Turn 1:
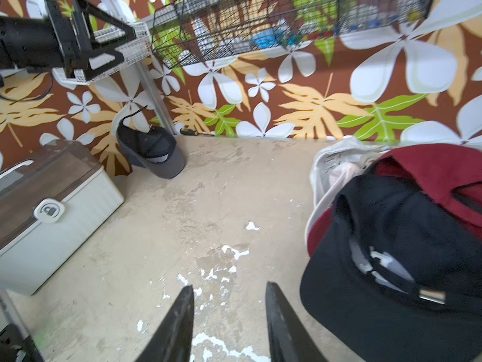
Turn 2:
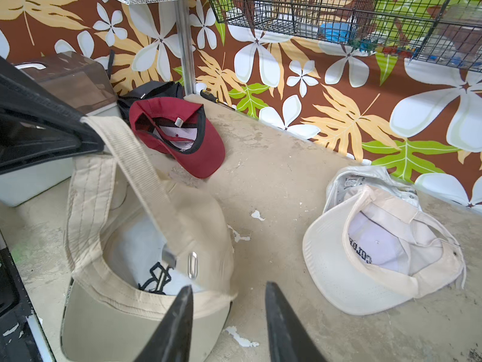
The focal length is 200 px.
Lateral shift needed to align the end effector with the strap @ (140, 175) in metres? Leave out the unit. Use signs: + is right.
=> -0.054
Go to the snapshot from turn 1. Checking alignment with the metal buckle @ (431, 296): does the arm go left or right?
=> right
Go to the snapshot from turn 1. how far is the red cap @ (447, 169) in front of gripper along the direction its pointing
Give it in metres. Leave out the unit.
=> 0.180
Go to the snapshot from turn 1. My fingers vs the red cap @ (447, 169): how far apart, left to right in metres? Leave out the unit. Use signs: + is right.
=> 0.282
